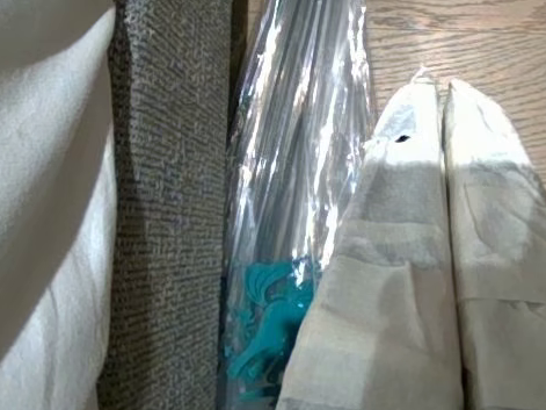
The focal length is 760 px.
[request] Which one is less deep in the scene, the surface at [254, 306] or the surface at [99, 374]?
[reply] Pretty sure it's the surface at [99, 374].
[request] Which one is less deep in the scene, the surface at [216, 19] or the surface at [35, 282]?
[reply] Pretty sure it's the surface at [35, 282].
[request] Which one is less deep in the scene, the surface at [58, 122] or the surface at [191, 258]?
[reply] Pretty sure it's the surface at [58, 122].
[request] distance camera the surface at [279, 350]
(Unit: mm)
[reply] About 537mm from the camera.
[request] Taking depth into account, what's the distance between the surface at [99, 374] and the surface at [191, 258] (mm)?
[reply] I'd say 110mm.
